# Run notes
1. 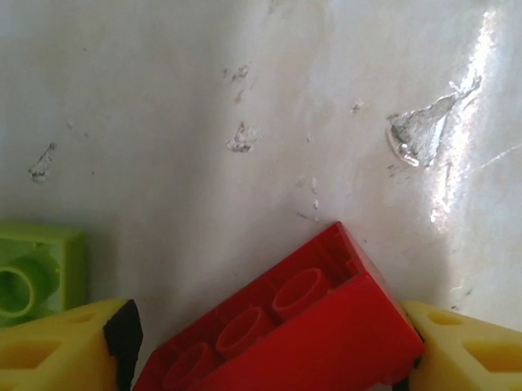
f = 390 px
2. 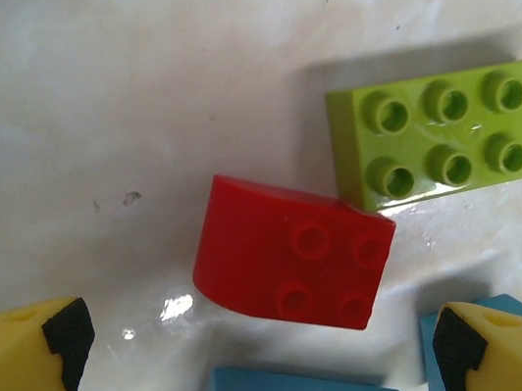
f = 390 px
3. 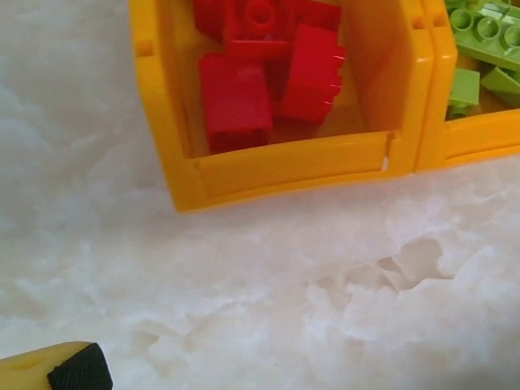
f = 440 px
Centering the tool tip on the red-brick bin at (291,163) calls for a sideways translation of 0.6 inches to the left.
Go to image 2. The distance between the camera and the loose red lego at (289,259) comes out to 3.8 inches.
